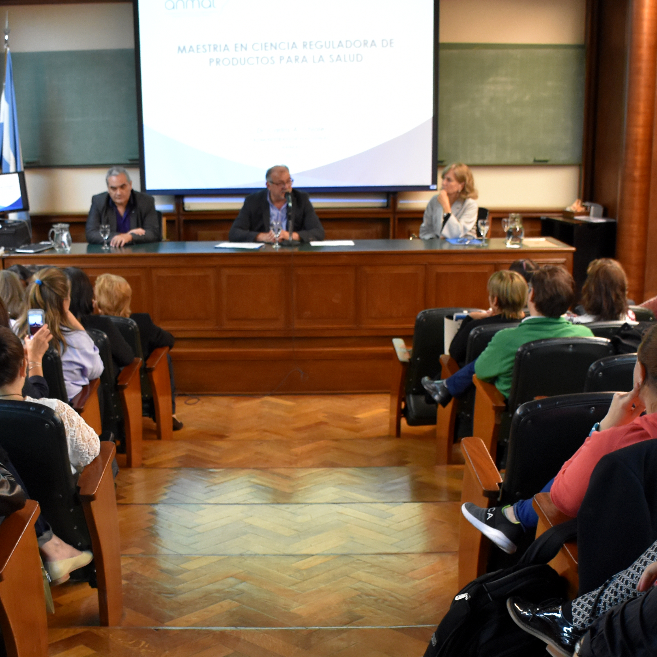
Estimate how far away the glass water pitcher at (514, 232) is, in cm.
574.6
